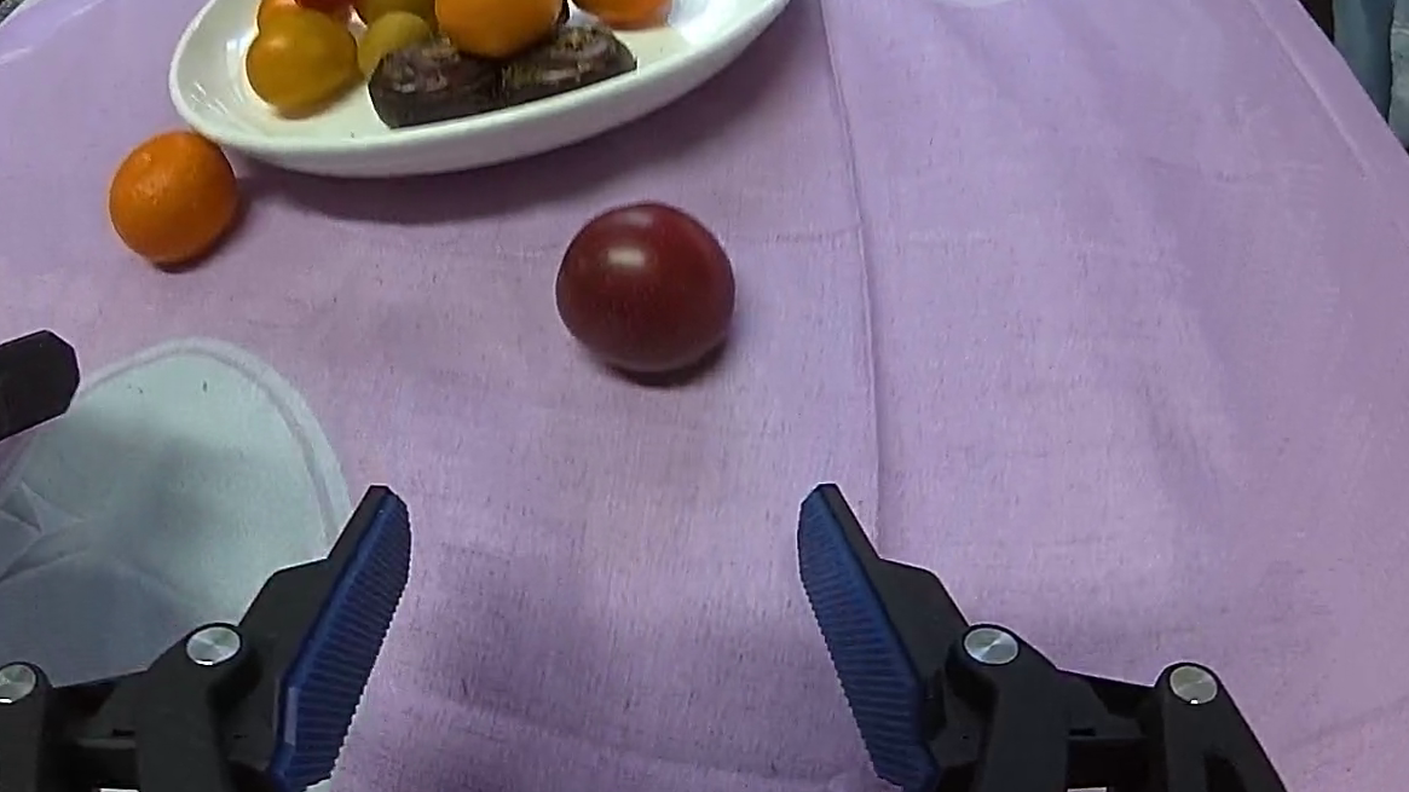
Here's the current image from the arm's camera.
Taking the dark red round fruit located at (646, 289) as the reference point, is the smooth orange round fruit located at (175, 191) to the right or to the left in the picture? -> left
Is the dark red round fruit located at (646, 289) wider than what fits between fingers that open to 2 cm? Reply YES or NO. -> YES
